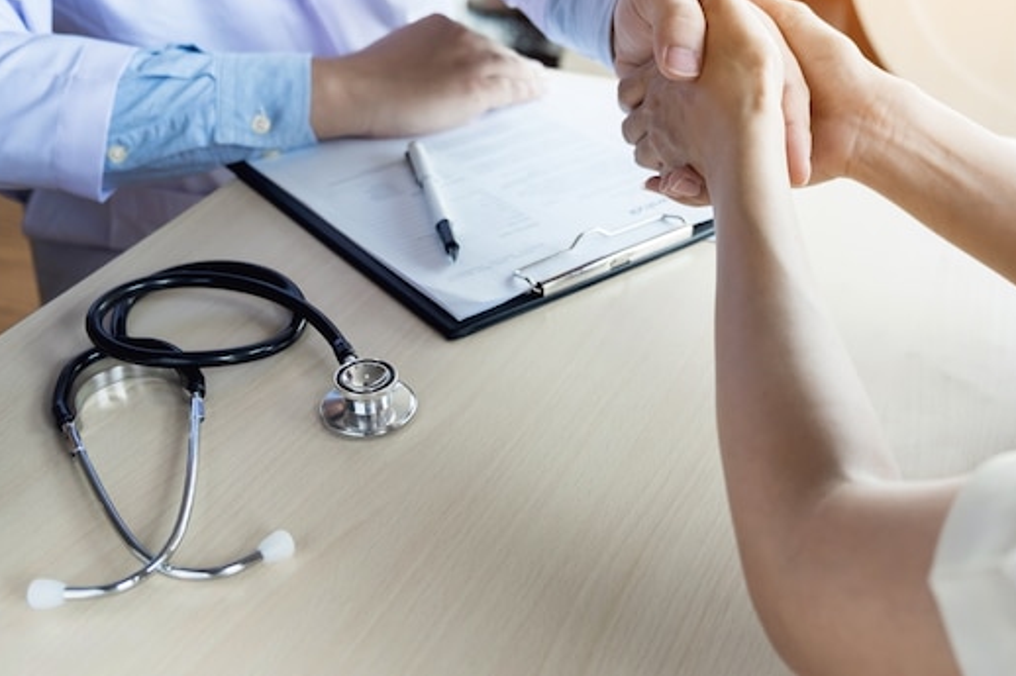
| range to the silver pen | 45 inches. |
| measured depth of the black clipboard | 42 inches. |
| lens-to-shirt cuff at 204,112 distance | 47 inches. |
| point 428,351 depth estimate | 40 inches. |
